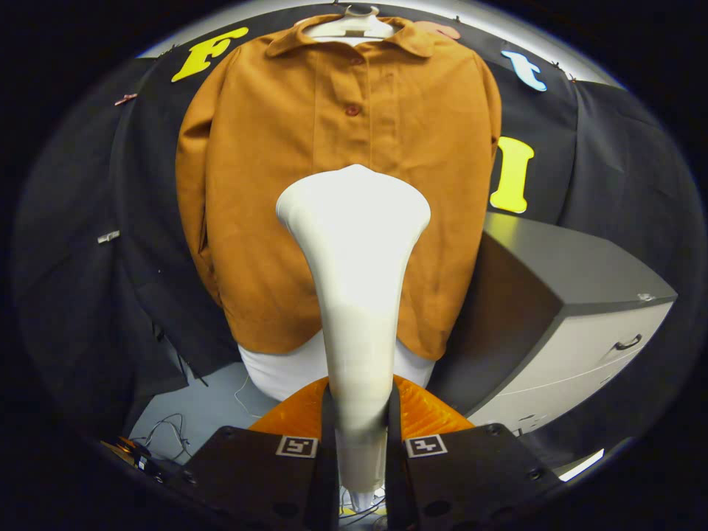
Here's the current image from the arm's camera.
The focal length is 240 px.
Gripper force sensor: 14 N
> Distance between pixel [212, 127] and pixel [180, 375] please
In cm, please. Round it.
157 cm
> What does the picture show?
A gripper holds a white handheld tool in front of a brown button-up garment on a hanger.
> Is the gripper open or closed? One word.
Closed
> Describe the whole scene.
A brown collared garment hangs against a black cloth backdrop decorated with colourful letters. In front of it, a gripper with orange parts and square markers holds a white tool with a flared head. A grey and white cabinet stands to the right, and some cables lie on the floor at the lower left.
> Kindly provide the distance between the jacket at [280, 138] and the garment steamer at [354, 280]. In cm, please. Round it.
25 cm
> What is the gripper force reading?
14 N
